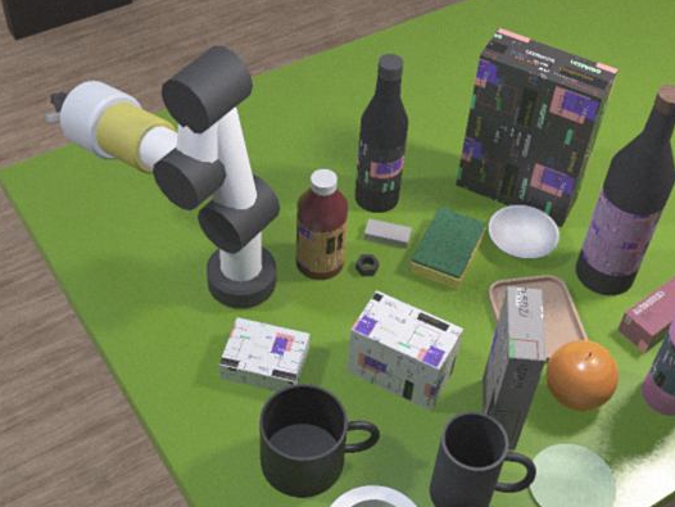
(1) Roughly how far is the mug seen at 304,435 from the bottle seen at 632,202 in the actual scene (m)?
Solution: 0.455 m.
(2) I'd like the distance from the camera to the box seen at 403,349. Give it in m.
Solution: 1.150 m.
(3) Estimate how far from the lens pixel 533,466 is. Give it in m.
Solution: 1.065 m.
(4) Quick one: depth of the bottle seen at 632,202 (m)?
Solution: 1.195 m.
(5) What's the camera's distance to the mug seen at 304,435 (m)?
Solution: 1.168 m.
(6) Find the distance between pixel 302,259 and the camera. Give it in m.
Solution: 1.302 m.
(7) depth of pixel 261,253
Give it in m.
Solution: 1.258 m.
